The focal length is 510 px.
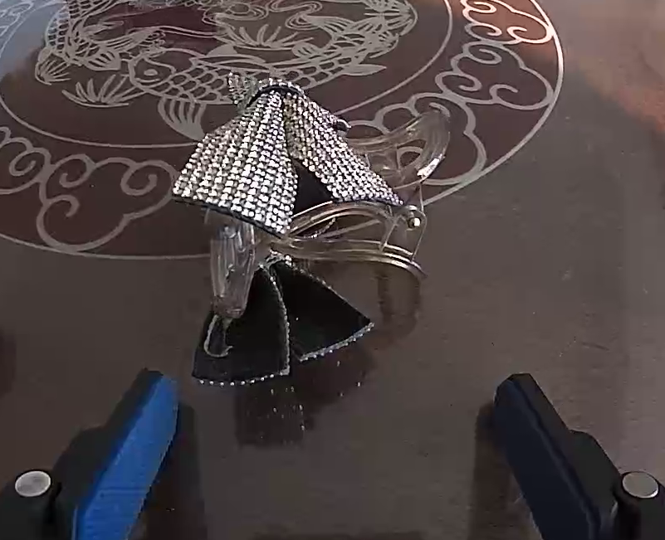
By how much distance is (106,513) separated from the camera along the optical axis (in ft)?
0.239

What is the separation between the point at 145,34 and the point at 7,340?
0.169 m

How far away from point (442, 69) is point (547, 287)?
0.110 m

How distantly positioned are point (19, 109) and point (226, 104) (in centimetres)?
10.5

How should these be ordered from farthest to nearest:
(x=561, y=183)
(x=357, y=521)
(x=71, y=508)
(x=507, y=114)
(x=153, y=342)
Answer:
(x=507, y=114) → (x=561, y=183) → (x=153, y=342) → (x=357, y=521) → (x=71, y=508)

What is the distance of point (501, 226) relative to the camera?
0.507 ft

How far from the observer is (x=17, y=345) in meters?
0.131

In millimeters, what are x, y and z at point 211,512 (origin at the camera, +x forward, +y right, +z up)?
(108, -28, -57)

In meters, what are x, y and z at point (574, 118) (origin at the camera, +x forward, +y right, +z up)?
(0.185, 0.099, 0.061)

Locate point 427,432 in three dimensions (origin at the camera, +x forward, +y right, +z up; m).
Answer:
(0.119, 0.023, -0.040)

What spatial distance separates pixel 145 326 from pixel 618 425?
13.2 centimetres

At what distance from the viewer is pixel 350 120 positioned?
18.2 centimetres

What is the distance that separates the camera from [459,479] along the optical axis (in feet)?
0.368

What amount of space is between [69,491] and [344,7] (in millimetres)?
242

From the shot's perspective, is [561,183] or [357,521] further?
[561,183]

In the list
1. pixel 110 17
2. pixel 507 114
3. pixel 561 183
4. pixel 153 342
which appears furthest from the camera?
pixel 110 17

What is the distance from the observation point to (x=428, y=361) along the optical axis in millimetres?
130

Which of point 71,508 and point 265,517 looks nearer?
point 71,508

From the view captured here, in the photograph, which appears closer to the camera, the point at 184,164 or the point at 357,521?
the point at 357,521

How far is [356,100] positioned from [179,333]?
0.111 meters

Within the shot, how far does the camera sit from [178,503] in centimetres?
10.9

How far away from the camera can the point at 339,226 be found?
148 millimetres

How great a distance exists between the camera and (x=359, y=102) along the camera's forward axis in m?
0.189
